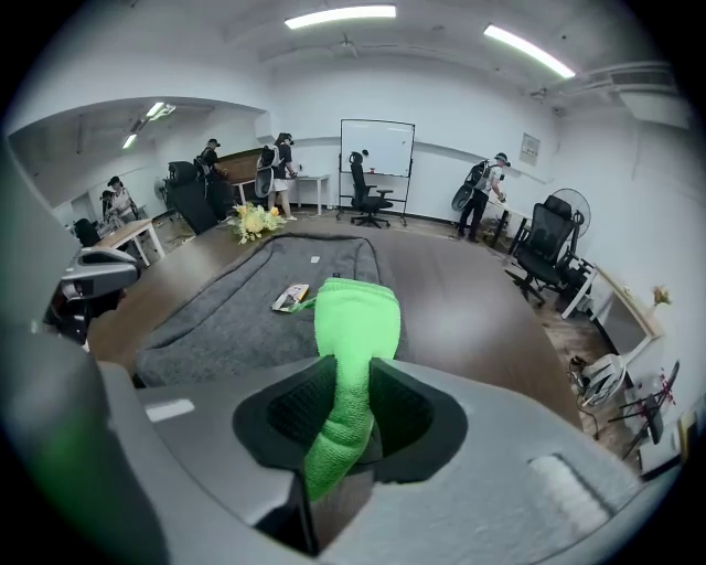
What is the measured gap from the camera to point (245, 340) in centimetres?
17.4

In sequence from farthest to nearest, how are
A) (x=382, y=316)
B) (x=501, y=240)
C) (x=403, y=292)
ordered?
(x=501, y=240)
(x=403, y=292)
(x=382, y=316)

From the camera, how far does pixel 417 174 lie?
2618 millimetres

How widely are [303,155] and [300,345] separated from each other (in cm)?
364.7

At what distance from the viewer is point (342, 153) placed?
7.868ft

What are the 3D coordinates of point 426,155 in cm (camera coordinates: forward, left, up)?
(238.1, -124.0, 207.3)

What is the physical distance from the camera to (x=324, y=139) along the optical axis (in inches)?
99.96

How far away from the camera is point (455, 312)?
29.5 cm

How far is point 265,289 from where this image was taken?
277 mm

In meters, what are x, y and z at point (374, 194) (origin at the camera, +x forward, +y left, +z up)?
(2.885, -0.367, 1.479)

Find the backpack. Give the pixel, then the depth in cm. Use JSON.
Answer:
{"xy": [244, 304], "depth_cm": 23.5}

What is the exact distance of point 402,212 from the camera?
3020 millimetres

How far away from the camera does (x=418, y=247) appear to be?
51.5 centimetres

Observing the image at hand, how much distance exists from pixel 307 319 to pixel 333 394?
5.05 inches

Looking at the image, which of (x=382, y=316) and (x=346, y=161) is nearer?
(x=382, y=316)

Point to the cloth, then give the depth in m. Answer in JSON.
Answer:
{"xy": [351, 332], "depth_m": 0.107}

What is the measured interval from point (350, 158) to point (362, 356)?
2543 mm

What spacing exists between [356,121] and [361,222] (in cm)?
164.5

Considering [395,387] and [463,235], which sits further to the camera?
[463,235]
